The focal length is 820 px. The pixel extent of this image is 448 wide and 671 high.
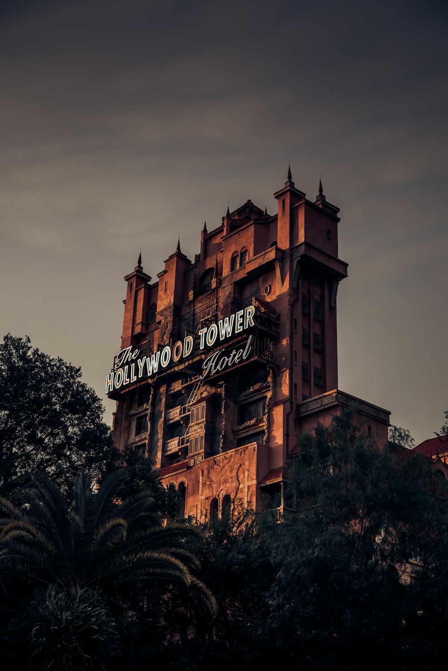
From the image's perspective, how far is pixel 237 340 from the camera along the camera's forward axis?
66.7m

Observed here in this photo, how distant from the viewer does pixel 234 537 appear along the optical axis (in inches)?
1711

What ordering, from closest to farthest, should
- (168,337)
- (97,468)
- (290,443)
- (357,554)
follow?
(357,554) → (97,468) → (290,443) → (168,337)

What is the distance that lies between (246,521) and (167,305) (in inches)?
1437

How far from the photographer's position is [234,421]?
67500 mm

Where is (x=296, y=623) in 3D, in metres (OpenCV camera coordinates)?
(3.31, 13.23, 37.56)

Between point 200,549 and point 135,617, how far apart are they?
183 inches

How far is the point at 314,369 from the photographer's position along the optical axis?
2640 inches

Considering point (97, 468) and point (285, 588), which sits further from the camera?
point (97, 468)

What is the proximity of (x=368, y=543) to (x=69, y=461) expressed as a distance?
69.6 ft

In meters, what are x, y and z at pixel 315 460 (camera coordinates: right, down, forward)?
(4.50, 6.18, 40.31)

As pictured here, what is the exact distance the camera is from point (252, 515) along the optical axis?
47.5 meters

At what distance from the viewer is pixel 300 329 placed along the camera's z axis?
2650 inches

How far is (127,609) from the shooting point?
3816 cm

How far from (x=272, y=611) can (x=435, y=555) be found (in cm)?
827

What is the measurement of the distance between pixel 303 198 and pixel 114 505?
39.3m

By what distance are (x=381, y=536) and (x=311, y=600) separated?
4381 millimetres

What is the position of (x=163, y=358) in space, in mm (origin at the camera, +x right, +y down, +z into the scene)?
(-5447, 2126, 74125)

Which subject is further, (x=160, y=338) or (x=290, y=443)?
(x=160, y=338)

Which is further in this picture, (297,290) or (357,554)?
(297,290)

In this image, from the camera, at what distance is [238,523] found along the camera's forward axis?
45094mm

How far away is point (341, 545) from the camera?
3656 centimetres

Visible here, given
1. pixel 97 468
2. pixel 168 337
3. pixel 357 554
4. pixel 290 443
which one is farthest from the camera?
pixel 168 337
